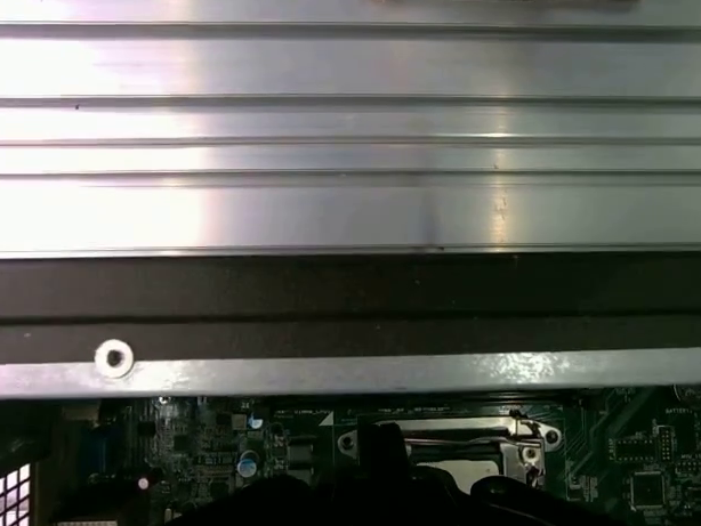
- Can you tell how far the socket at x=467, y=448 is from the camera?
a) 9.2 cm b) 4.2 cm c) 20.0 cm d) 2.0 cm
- c
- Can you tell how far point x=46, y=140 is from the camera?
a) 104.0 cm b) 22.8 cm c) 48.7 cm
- b
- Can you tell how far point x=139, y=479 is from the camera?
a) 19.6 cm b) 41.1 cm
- a
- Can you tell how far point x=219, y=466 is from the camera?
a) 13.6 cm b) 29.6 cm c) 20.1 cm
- c
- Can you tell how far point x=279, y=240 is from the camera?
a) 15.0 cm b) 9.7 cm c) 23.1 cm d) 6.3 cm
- c
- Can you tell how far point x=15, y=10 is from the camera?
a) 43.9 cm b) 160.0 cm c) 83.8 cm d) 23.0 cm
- d
